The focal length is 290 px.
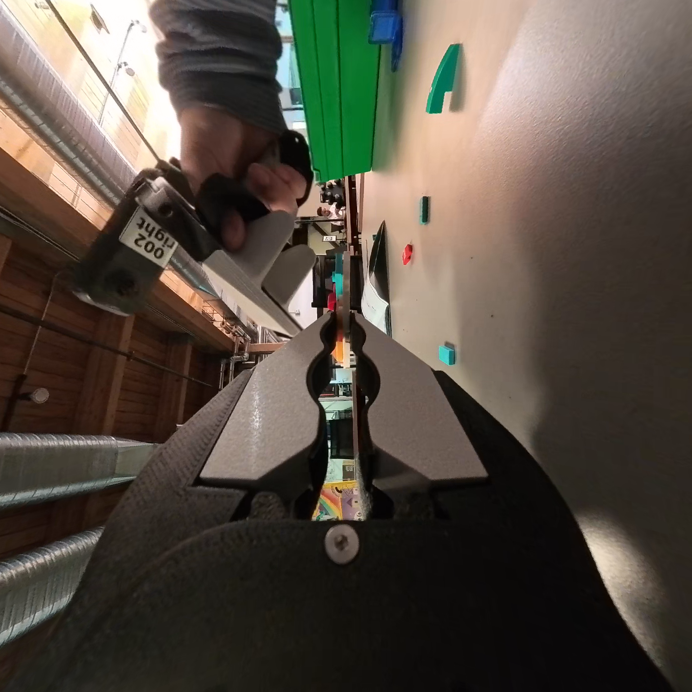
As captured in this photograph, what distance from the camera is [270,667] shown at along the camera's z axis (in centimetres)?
3.8

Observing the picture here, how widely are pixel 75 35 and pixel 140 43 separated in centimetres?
178.7

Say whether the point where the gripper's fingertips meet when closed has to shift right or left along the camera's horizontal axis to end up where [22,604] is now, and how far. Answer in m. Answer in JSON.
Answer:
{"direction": "left", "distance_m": 1.948}

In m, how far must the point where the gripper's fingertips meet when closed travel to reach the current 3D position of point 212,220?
0.10

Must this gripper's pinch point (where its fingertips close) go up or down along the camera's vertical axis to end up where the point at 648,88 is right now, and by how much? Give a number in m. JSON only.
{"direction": "up", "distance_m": 0.031}

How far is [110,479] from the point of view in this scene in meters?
2.51

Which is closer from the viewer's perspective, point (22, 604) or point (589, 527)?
point (589, 527)

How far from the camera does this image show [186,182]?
213 mm

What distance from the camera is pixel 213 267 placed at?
0.530 ft

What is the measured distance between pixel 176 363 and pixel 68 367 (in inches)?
59.25

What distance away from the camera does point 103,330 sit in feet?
10.31

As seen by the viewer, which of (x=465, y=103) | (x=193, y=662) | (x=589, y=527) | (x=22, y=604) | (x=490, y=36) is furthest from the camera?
(x=22, y=604)

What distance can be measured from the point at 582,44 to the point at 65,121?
3.09m

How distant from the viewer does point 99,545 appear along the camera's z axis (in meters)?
0.05

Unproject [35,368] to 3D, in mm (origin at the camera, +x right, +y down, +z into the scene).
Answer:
(-2704, 199, 2525)

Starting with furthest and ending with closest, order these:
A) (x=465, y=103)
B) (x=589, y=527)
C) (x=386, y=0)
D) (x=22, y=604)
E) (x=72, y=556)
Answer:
(x=72, y=556) → (x=22, y=604) → (x=386, y=0) → (x=465, y=103) → (x=589, y=527)

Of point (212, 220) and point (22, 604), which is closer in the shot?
point (212, 220)

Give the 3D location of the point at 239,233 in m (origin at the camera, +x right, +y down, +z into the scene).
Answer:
(-0.063, -0.067, 0.172)

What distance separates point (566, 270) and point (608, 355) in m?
0.02

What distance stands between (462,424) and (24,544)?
3.89 m

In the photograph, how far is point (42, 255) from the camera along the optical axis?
2540 millimetres

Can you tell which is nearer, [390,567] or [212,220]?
[390,567]

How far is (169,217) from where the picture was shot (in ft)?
0.54

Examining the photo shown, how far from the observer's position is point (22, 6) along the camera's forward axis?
2160mm

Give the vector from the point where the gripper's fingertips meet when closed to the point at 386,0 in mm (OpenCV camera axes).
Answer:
(35, -282, 97)

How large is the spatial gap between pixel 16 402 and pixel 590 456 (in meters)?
3.60

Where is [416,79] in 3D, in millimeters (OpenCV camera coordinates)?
(49, -184, 201)
